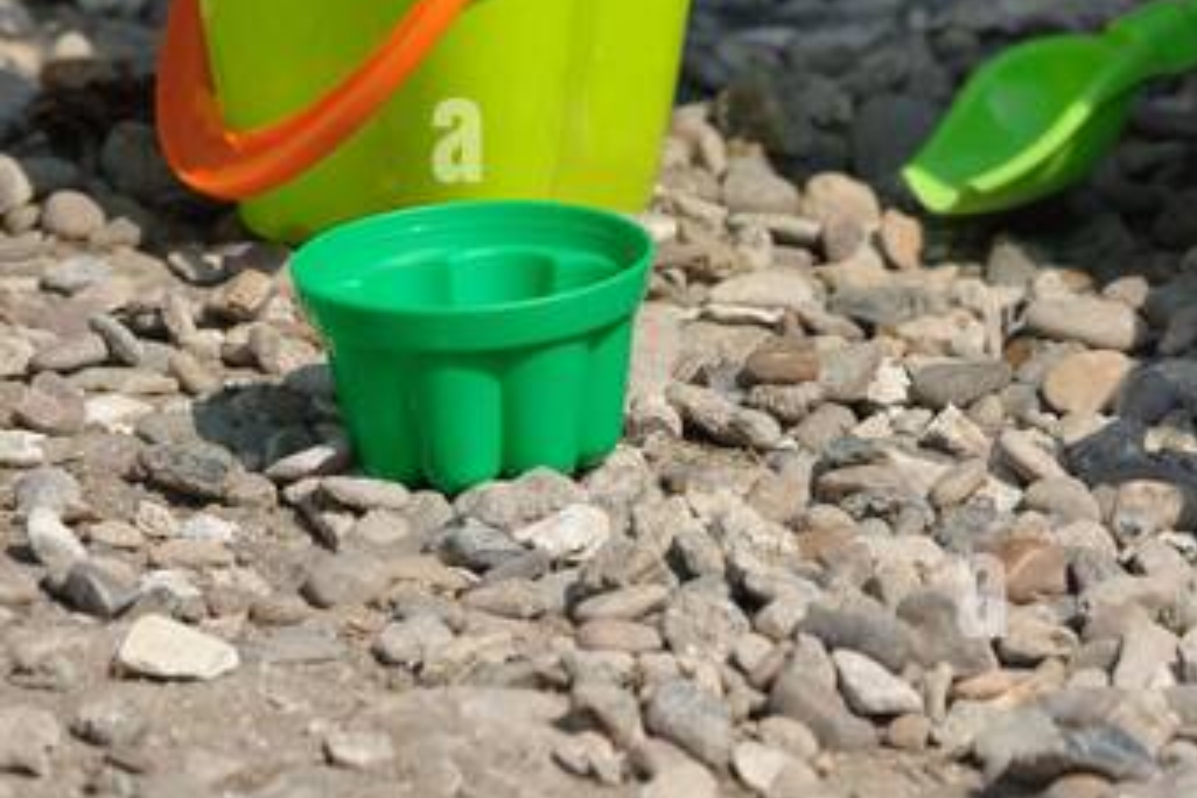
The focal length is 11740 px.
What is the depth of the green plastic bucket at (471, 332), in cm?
496.1
